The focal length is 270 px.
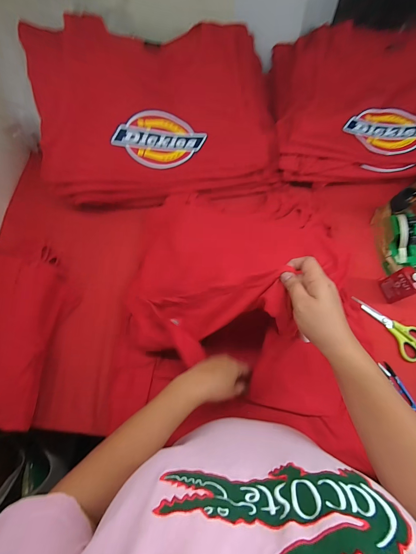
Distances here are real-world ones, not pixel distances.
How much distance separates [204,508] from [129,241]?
23.14 inches

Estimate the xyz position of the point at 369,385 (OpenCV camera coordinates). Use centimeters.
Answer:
(19.6, 13.2, 32.8)

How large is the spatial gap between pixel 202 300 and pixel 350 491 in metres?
0.334

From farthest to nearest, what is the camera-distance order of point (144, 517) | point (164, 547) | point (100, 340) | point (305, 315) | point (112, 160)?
point (112, 160)
point (100, 340)
point (305, 315)
point (144, 517)
point (164, 547)

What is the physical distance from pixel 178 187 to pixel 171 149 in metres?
0.100

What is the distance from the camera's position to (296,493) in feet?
0.789

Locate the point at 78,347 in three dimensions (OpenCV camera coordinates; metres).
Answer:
(-0.297, 0.161, 0.620)

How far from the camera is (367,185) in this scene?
704mm

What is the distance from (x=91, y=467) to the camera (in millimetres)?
354

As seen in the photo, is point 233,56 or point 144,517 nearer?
point 144,517

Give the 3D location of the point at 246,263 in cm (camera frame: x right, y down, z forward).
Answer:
(9.1, -3.3, 63.4)

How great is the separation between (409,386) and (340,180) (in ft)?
1.648

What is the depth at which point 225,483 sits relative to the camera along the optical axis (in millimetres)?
250

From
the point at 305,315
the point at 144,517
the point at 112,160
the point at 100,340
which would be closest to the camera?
the point at 144,517

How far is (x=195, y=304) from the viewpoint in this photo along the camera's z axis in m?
0.517

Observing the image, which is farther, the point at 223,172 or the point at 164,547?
the point at 223,172

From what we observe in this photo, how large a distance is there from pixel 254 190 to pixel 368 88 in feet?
1.234

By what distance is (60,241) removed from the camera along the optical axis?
2.347ft

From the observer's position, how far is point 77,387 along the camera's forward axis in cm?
59.4

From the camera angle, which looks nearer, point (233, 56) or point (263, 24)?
point (233, 56)

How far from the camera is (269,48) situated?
786mm

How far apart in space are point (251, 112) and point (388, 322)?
60.3 centimetres

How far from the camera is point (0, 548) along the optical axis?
250mm
